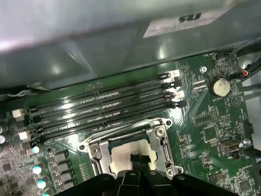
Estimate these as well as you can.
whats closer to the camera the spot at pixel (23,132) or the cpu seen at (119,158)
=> the spot at pixel (23,132)
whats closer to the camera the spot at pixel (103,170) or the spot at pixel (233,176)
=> the spot at pixel (103,170)
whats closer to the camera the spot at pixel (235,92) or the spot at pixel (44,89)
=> the spot at pixel (44,89)
